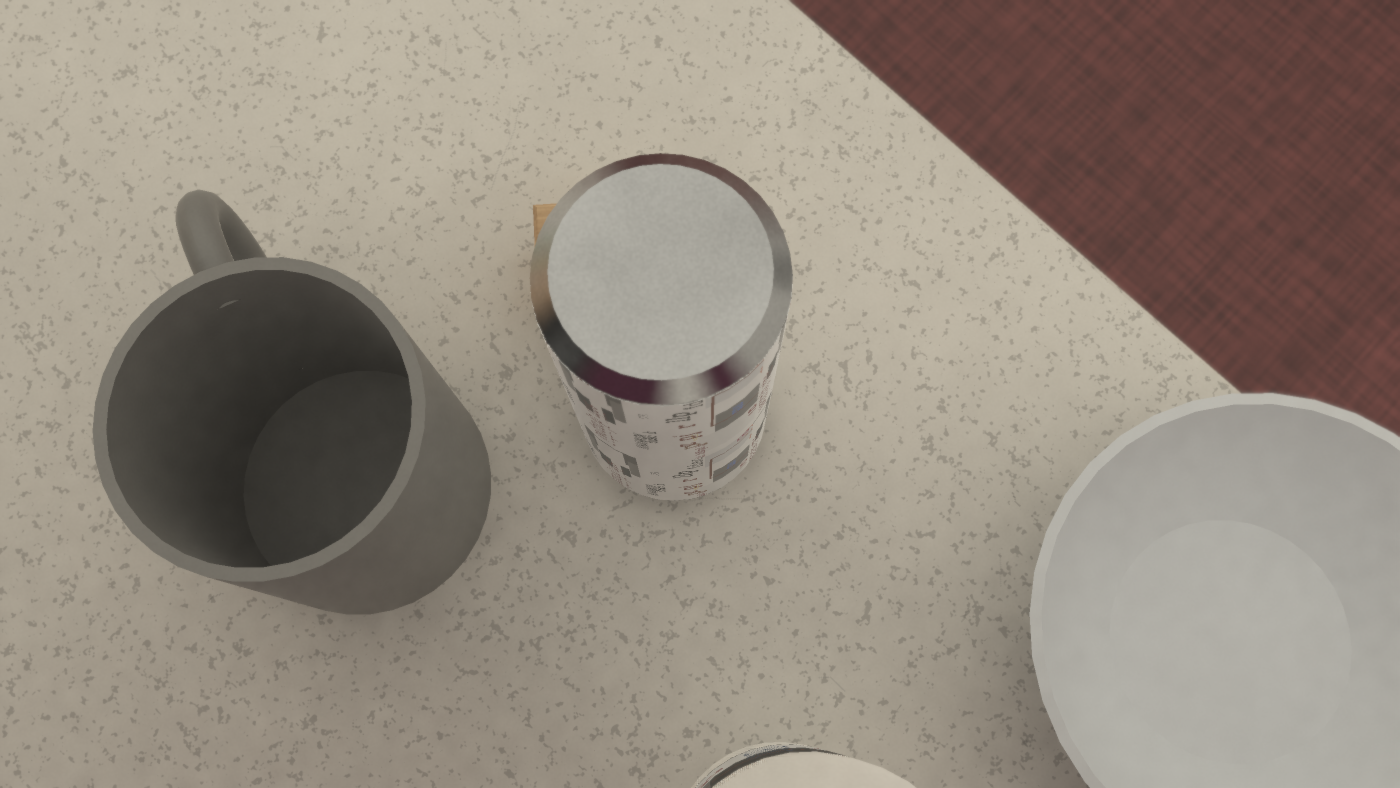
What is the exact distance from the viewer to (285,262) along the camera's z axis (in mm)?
317

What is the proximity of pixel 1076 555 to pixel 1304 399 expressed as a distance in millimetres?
72

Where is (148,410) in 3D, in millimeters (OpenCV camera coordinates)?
(-130, 4, 331)

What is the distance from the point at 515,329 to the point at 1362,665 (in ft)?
0.842

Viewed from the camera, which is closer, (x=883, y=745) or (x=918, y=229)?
(x=883, y=745)

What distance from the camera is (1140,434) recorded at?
37.1 cm

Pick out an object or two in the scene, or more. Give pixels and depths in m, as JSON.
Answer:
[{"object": "mug", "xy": [286, 431], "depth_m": 0.405}, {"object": "can", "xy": [665, 318], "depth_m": 0.277}]

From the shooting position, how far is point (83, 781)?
1.271 ft

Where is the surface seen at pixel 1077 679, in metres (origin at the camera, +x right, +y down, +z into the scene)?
(0.101, 0.077, 0.378)

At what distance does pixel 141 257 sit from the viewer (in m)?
0.421

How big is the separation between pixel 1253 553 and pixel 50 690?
0.339 m

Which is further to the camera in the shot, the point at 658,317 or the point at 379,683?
the point at 379,683

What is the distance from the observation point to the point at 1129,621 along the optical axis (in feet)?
1.287

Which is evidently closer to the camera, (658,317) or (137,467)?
(658,317)

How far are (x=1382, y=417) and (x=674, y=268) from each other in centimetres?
98.5

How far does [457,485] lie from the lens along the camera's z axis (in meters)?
0.355

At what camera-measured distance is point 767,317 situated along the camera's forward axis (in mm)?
278

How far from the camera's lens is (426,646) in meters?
0.395
